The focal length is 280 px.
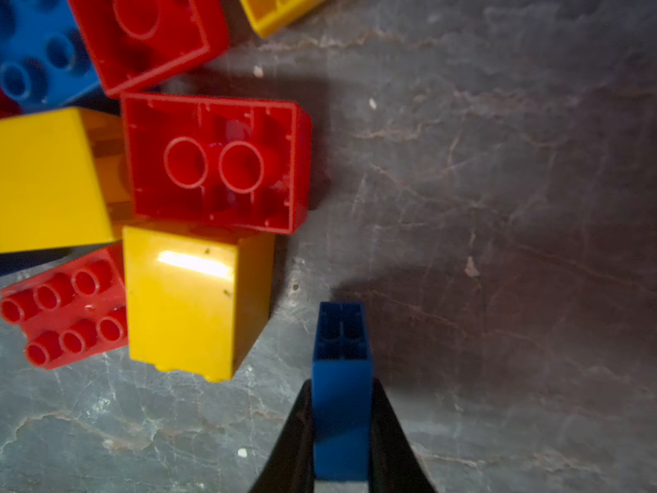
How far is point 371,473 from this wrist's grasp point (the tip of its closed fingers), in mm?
22

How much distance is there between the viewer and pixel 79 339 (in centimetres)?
9.6

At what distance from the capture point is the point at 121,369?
5.04 inches

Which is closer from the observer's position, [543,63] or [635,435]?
[543,63]

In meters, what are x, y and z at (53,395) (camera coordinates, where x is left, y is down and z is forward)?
(0.131, 0.066, 0.137)

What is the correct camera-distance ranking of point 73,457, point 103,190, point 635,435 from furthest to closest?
point 73,457, point 635,435, point 103,190

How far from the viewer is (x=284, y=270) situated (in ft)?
0.35

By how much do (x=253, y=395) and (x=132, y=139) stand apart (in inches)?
3.97

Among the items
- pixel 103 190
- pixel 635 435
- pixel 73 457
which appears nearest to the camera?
pixel 103 190

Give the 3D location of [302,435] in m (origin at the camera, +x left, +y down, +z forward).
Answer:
(0.006, 0.045, 0.071)

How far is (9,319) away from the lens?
0.323ft

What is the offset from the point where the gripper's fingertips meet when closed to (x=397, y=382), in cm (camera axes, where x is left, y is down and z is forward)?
(-2.4, 0.2, 1.5)

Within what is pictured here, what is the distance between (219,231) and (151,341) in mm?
37

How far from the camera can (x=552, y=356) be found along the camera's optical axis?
0.328 ft

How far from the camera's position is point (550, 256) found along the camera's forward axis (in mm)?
92

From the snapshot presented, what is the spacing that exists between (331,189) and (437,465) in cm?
11.8

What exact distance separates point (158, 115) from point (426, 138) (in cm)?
8.0

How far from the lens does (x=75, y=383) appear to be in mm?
133

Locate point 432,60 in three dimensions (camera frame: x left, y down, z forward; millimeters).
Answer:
(-32, -53, 83)

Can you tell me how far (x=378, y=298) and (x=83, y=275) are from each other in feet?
0.33

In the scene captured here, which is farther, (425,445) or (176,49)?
(425,445)

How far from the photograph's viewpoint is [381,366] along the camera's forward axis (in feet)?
0.36

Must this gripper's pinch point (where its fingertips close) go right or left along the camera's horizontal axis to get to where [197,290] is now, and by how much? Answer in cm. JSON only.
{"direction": "left", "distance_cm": 4.0}

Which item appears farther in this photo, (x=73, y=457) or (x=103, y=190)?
(x=73, y=457)

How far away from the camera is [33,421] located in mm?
143

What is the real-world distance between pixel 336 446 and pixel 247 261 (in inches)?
2.13

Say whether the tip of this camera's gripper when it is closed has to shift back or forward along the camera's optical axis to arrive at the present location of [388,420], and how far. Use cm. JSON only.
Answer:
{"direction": "back", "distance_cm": 2.2}
